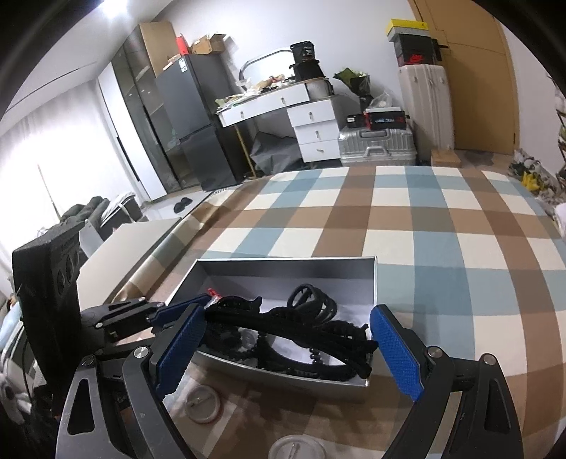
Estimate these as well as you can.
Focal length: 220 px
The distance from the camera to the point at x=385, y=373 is 13.9 centimetres.
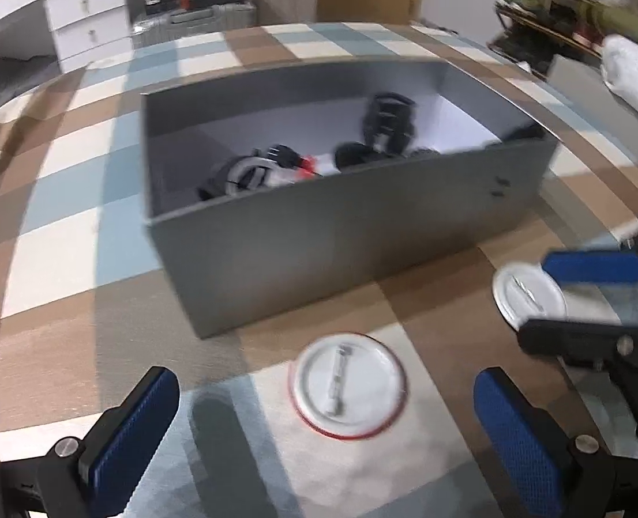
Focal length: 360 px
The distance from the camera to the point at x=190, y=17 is 98.7 centimetres.
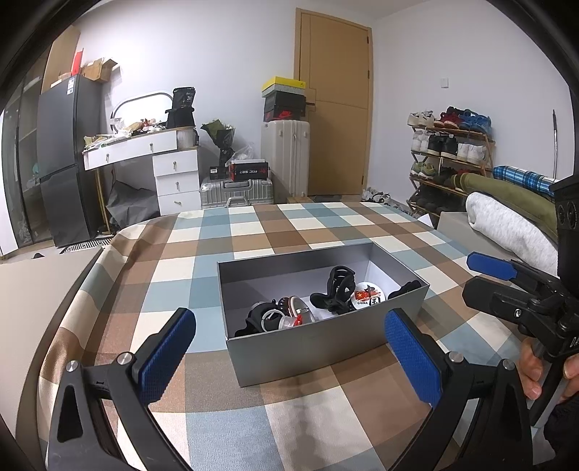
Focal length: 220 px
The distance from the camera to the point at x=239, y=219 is 48.3 centimetres.
